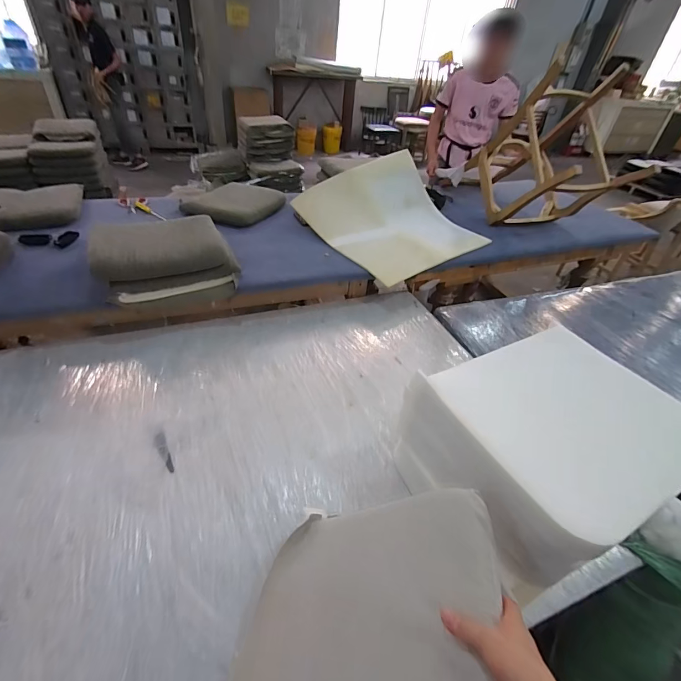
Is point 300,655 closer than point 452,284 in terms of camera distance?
Yes

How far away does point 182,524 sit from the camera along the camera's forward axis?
0.832 metres

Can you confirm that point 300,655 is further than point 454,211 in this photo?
No

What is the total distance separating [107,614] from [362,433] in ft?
2.227

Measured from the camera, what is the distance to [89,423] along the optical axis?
1027 mm

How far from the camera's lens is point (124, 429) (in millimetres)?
1013

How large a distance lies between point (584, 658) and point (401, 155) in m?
2.209

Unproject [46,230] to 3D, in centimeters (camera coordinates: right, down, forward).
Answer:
(-122.6, -45.9, 153.3)

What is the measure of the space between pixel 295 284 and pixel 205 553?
102.6 centimetres

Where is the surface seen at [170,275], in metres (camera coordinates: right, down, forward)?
(-0.590, -0.225, 1.274)

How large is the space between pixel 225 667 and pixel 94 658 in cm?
23.3

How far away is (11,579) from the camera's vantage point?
28.95 inches

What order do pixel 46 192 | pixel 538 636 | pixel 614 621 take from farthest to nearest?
1. pixel 46 192
2. pixel 538 636
3. pixel 614 621

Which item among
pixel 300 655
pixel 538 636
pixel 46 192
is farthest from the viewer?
pixel 46 192

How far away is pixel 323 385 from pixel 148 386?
21.35 inches

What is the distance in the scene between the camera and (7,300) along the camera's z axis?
126.2cm

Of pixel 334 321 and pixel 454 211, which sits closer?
pixel 334 321

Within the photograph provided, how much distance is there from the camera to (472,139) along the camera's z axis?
2.437 metres

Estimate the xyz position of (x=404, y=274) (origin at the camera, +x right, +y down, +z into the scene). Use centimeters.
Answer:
(28.4, -29.4, 163.3)

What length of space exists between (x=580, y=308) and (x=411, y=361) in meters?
1.021

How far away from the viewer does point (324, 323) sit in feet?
4.765

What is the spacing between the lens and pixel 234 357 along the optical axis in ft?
4.137

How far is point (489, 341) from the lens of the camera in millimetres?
1433
